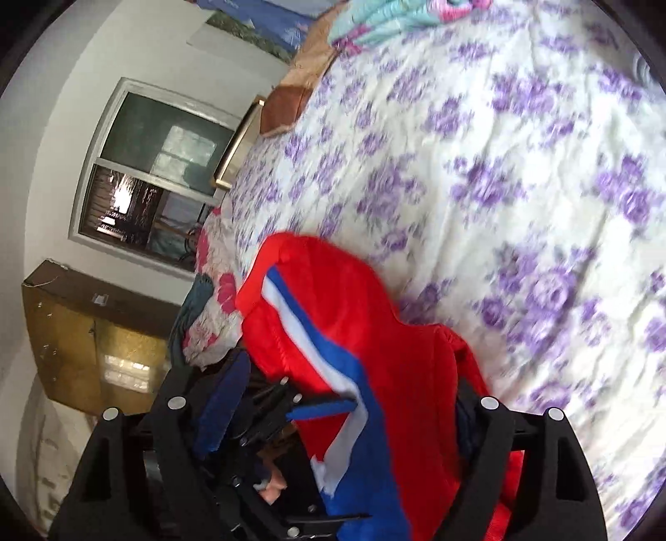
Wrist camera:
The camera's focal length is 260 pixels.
closer to camera: the spot at [299, 161] or the spot at [376, 238]? spot at [376, 238]
For this image, is the camera closer to the spot at [246, 177] or not, when compared with the spot at [116, 271]? Answer yes or no. yes
How far does the camera sit from the spot at [150, 351]? Measure in m. Just the number. 1.513
Does the spot at [484, 103] lie farther from the camera than the spot at [316, 72]? Answer yes or no. no
